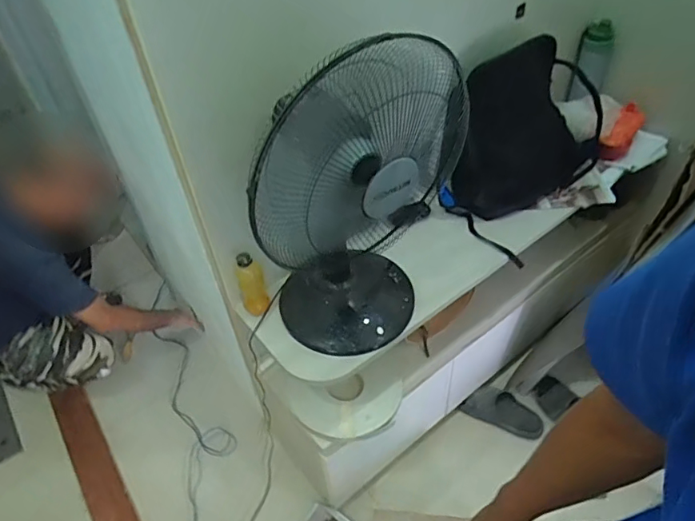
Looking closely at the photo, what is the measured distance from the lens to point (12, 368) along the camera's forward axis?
4.847 ft

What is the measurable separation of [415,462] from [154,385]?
2.845 ft

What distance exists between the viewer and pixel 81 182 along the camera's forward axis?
1.506 m

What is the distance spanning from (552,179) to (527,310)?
362 millimetres

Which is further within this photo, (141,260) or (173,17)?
(141,260)

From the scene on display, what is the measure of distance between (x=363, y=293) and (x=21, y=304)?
3.270 ft

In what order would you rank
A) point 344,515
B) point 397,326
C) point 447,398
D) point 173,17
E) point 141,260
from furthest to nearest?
1. point 141,260
2. point 447,398
3. point 344,515
4. point 397,326
5. point 173,17

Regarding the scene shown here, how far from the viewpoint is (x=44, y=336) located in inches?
58.10

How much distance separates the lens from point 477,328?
1385 mm

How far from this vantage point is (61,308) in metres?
1.438

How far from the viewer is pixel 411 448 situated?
149.1cm

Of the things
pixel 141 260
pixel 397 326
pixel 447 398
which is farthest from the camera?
pixel 141 260

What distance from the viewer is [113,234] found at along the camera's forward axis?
7.210 feet

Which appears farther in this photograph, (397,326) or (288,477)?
(288,477)

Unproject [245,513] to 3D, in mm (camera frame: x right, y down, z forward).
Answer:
(-276, 688, 1395)

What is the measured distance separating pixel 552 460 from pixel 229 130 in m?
0.912

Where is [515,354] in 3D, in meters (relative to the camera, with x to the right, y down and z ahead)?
(0.503, 0.281, 1.546)

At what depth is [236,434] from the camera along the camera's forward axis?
156.1cm

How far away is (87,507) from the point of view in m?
1.478

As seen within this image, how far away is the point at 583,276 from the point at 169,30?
3.902 ft

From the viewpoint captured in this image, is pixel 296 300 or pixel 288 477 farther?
pixel 288 477

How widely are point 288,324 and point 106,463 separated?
2.818 ft

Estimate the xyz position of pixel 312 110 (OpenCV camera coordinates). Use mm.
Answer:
(-57, -241, 832)
